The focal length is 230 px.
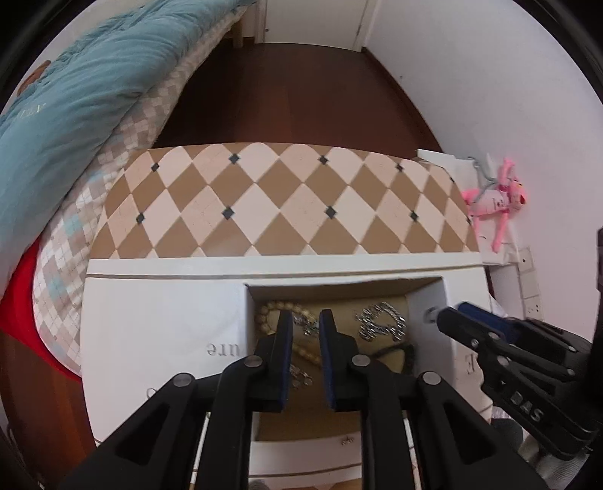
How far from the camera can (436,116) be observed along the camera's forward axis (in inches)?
35.26

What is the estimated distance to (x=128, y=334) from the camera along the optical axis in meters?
0.192

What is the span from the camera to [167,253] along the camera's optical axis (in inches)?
9.06

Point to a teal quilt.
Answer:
(75,94)

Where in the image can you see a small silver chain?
(305, 326)

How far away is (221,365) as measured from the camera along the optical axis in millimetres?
201

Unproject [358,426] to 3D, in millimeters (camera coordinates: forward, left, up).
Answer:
(144, -44, -136)

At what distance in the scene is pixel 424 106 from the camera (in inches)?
37.71

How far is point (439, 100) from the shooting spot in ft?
2.718

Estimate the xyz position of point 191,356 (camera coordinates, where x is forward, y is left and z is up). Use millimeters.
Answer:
(199, 113, -102)

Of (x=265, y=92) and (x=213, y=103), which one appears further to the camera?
(x=265, y=92)

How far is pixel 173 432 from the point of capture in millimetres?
41

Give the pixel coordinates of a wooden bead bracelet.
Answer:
(262,317)

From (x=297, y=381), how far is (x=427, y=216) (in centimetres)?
27.3

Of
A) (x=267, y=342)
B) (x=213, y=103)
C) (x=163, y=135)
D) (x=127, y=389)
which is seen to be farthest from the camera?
(x=213, y=103)

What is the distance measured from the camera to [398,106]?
1150 mm

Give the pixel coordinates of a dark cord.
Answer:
(402, 346)

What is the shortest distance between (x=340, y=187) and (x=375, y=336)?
18.6 cm

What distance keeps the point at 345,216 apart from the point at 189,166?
21.9 cm

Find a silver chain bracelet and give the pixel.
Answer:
(381,320)

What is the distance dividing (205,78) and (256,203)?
141.6 cm

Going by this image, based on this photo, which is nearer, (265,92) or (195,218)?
(195,218)

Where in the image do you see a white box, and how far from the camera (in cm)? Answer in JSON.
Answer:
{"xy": [158, 332], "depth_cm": 20.1}
